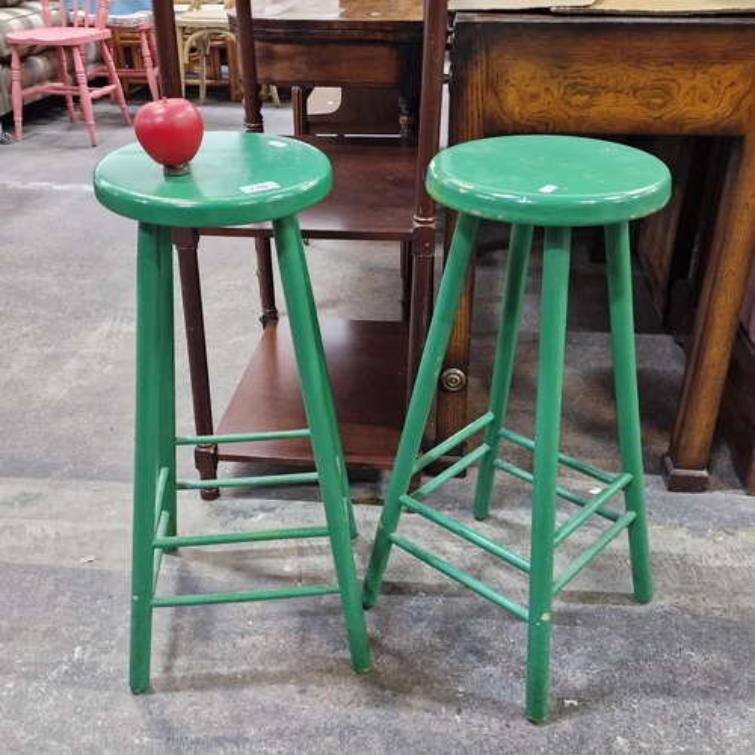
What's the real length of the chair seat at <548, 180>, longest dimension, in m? ~0.31 meters
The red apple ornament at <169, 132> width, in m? ~0.10 meters
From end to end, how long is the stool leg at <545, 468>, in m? ~0.64 meters
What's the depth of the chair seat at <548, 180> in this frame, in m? ~1.51 meters
